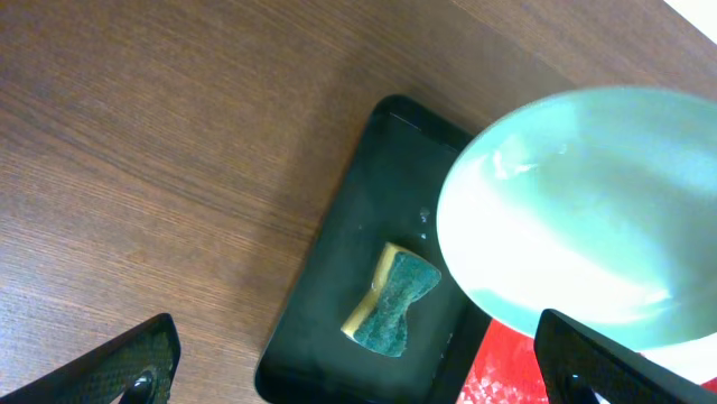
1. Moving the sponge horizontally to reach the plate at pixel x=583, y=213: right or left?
right
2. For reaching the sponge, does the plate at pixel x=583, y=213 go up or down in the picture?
down
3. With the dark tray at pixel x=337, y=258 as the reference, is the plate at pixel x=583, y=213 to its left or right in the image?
right
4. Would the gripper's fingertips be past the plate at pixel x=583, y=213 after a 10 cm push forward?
No
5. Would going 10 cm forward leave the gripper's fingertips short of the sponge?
Yes
